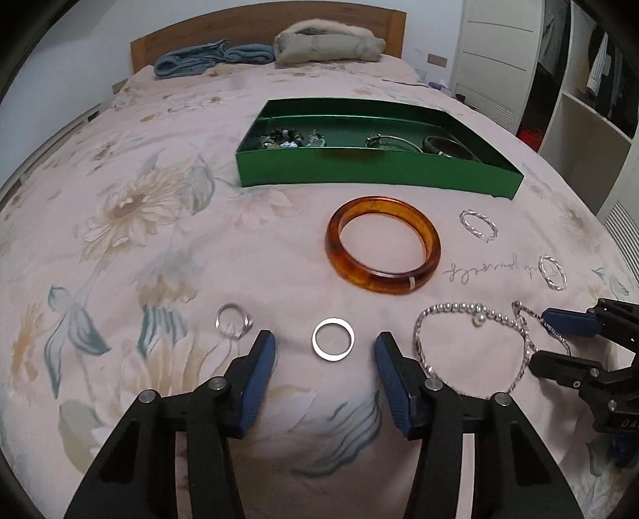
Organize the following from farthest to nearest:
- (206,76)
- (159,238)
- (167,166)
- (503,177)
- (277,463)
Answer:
(206,76), (167,166), (503,177), (159,238), (277,463)

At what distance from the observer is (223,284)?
0.134 meters

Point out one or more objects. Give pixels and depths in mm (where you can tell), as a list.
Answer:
- amber bangle (433, 243)
- plain white ring (315, 339)
- green box (380, 171): 196 mm
- small silver ring (248, 323)
- wooden headboard (263, 24)

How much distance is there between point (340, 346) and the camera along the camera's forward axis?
116mm

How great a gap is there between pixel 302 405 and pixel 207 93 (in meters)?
0.808

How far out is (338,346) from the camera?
0.116 meters

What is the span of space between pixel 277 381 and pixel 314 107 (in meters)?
0.377

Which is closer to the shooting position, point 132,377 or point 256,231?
point 132,377

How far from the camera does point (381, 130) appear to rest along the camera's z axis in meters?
0.299

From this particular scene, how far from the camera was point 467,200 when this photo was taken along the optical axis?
0.664 feet

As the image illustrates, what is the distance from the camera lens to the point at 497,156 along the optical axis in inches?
9.11

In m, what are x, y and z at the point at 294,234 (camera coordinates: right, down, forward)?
(-0.020, -0.025, 0.162)

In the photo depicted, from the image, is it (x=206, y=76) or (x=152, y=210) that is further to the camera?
(x=206, y=76)

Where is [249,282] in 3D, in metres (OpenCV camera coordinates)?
(-0.043, 0.006, 0.136)

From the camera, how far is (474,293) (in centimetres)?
13.8

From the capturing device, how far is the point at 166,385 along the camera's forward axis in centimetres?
9.3

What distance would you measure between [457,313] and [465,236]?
7.3 cm

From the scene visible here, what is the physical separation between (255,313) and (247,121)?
0.315 m
